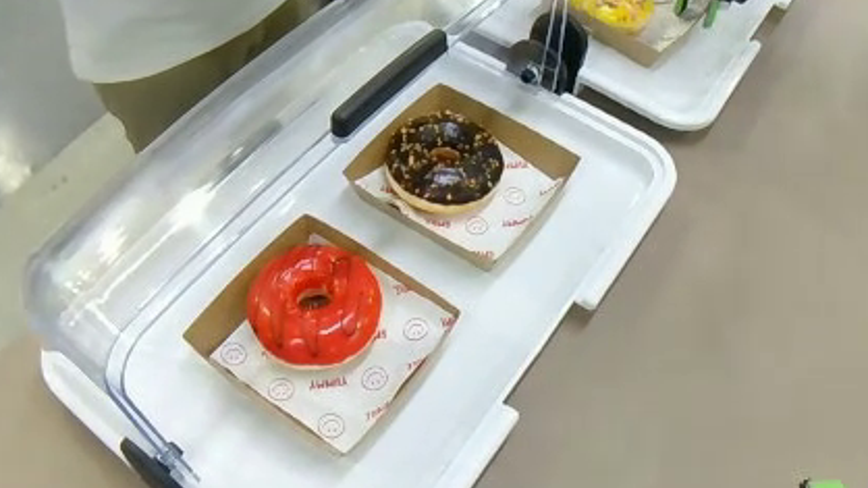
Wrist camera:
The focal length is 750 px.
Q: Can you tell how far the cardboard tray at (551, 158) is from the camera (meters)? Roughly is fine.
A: 0.61 m
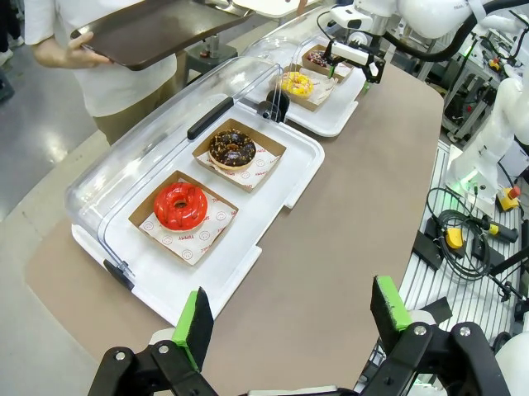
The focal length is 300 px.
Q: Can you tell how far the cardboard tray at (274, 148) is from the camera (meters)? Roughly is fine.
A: 0.61 m
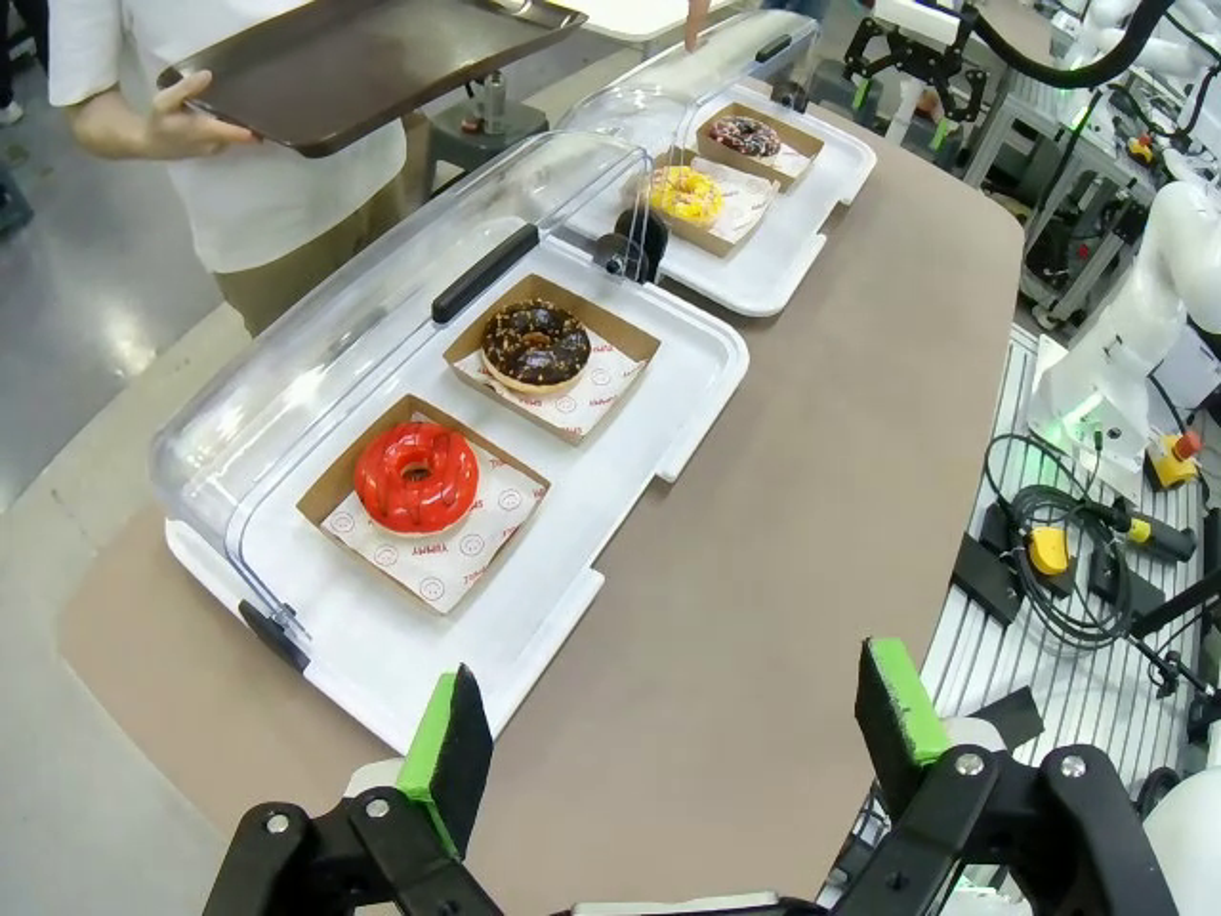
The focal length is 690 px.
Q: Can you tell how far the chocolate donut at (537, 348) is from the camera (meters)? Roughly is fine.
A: 0.57 m
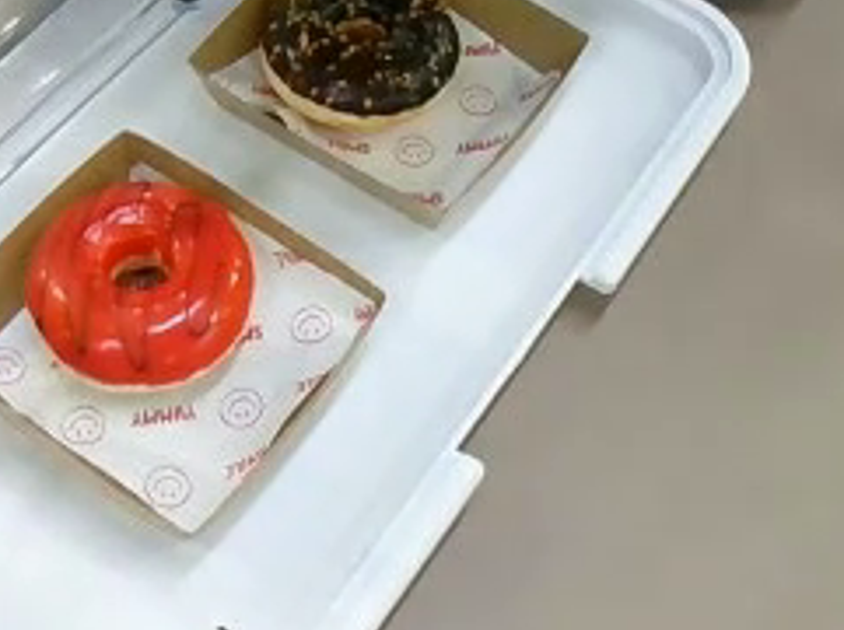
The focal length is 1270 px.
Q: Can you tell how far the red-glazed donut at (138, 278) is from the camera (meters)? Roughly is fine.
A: 0.50 m
